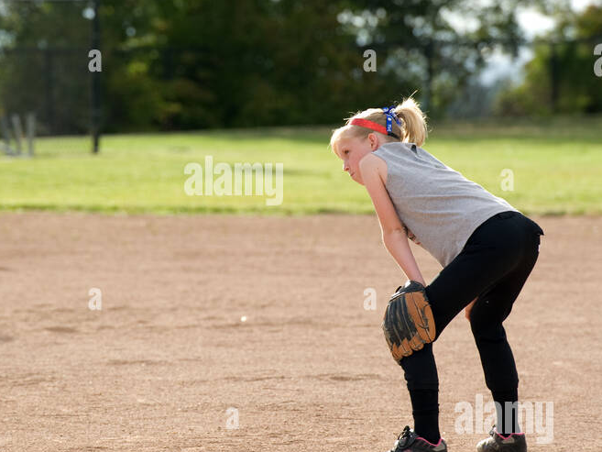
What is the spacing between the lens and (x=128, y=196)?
17167 mm

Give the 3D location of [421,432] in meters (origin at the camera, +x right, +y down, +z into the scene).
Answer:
(0.47, 0.80, 5.48)

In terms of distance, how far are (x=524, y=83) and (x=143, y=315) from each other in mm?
32914

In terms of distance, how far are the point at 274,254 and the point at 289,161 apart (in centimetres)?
1062

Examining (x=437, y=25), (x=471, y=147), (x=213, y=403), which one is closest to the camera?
(x=213, y=403)

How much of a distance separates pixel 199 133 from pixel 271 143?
4822 mm

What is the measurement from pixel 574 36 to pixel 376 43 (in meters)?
7.67

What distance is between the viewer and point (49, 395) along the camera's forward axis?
6767mm

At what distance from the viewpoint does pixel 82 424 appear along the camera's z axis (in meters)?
6.15

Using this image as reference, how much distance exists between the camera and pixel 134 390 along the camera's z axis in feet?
22.6

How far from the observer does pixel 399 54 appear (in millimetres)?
38199

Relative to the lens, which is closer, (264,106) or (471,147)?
(471,147)

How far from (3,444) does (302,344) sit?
274 cm

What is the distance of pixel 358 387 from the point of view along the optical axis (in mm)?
7011

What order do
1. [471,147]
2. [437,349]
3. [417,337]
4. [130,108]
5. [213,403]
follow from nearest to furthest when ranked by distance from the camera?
[417,337]
[213,403]
[437,349]
[471,147]
[130,108]

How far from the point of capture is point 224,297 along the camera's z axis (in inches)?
395

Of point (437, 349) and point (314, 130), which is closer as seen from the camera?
point (437, 349)

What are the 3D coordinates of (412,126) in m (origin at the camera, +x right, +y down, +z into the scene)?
(0.44, -0.39, 5.50)

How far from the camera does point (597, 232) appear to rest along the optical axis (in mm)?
13843

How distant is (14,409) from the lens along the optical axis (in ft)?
21.1

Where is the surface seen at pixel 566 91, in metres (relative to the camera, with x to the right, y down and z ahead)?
(7.54, -3.83, 40.19)

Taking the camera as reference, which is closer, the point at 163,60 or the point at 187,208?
the point at 187,208

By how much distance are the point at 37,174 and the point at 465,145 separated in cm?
982
